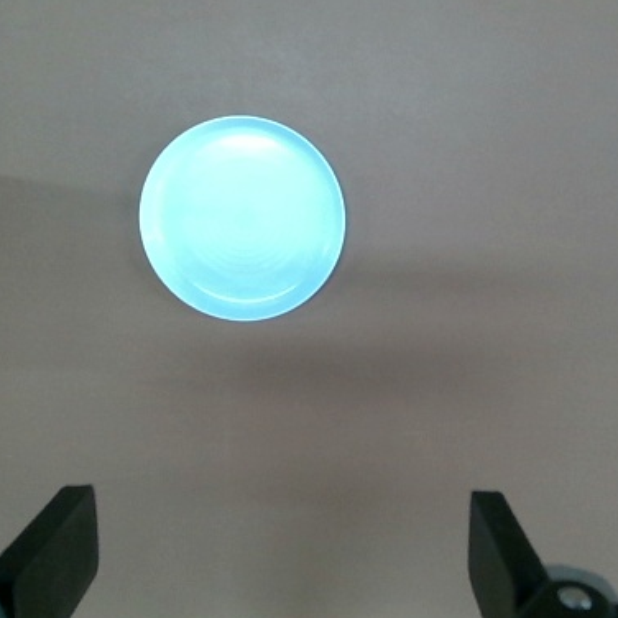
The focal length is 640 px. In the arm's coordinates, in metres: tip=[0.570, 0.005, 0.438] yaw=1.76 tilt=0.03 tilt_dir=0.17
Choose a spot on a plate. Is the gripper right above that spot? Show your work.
Plate: pixel (240, 198)
Where the gripper would land: (315, 269)
Offset right in the image ≈ -0.068 m
Offset up in the image ≈ 0.067 m
Image right, in the arm's axes = (cos(yaw), sin(yaw)) = (cos(1.76), sin(1.76)) = (-0.188, 0.982)
Image up, in the arm's axes = (-sin(yaw), cos(yaw)) = (-0.982, -0.188)
Move = offset right × image right + offset up × image up = -0.068 × (-0.188, 0.982) + 0.067 × (-0.982, -0.188) = (-0.053, -0.079) m
New position = tip + move = (0.570, 0.005) + (-0.053, -0.079) = (0.517, -0.074) m
Distance to move = √((-0.053)² + (-0.079)²) = 0.095 m
Lined up (within 0.02 m)? 0.095 ≥ 0.02, so no
